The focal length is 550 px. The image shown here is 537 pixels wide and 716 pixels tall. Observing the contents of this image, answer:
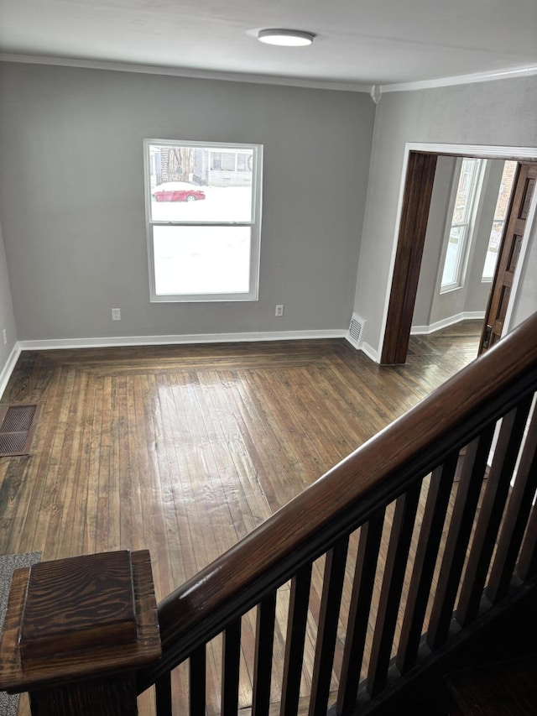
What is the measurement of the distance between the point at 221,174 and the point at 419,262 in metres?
2.15

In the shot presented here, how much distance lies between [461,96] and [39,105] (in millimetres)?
3520

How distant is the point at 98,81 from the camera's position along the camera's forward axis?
15.9 feet

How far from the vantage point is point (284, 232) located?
577 centimetres

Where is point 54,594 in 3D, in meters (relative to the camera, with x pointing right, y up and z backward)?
(-0.26, -0.29, -0.67)

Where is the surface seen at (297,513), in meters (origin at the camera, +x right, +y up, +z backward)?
(0.04, -0.22, -0.79)

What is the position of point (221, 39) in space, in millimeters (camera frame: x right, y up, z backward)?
(-268, 1796, -3121)

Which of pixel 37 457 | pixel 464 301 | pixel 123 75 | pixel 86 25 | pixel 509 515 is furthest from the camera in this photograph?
pixel 464 301

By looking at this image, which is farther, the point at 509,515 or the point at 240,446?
the point at 240,446

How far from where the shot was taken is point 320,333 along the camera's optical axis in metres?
6.34

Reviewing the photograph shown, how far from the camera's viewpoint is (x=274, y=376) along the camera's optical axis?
5.32 m

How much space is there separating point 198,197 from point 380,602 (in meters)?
5.04

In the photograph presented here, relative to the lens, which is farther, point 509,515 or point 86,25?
point 86,25

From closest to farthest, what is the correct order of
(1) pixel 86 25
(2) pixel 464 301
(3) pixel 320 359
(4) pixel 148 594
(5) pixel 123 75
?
(4) pixel 148 594
(1) pixel 86 25
(5) pixel 123 75
(3) pixel 320 359
(2) pixel 464 301

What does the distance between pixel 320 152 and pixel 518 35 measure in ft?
10.6

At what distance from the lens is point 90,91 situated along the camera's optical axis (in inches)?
192

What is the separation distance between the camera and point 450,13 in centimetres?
210

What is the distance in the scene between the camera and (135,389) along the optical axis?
4.92 metres

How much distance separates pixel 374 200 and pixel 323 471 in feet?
10.4

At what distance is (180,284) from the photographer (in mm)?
5789

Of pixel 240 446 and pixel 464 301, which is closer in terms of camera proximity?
pixel 240 446

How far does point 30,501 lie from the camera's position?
343 centimetres

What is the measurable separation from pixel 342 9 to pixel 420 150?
2.85 metres
